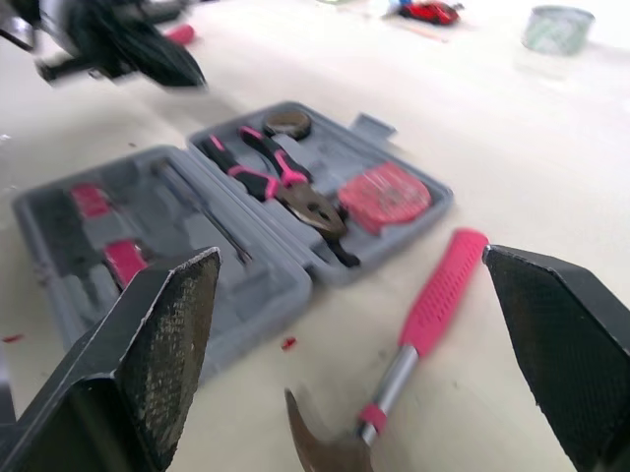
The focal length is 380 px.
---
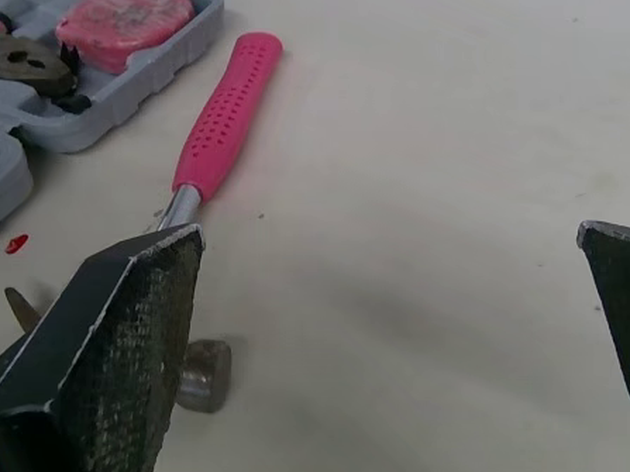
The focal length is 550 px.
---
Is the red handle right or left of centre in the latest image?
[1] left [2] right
1
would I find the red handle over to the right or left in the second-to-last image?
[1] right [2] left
1
